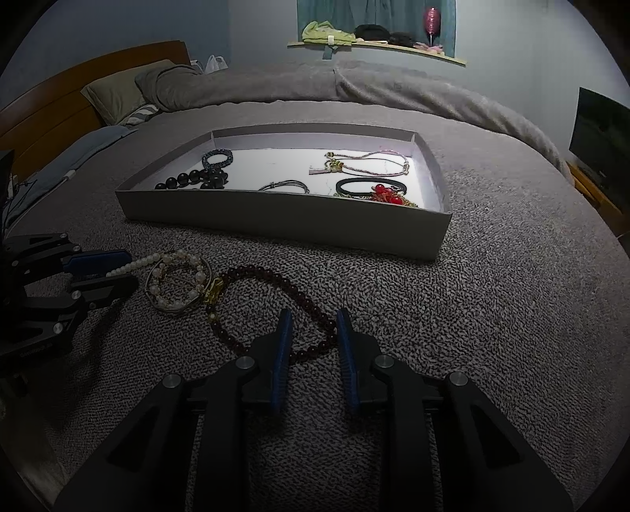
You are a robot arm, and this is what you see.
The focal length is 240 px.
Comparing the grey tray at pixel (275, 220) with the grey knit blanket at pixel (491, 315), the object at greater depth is the grey tray.
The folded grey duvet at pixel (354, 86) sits 58.7 cm from the camera.
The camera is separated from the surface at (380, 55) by 152.1 cm.
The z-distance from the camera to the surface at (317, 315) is 12.2 cm.
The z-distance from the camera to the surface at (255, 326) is 12.0 cm.
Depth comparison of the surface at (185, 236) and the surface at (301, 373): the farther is the surface at (185, 236).
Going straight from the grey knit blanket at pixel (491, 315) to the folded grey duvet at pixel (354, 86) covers 72.5 cm.
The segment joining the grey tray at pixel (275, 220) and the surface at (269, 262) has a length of 2.7 cm.
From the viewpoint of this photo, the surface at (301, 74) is 65.6 cm away.
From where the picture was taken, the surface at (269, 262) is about 14.6 cm away.
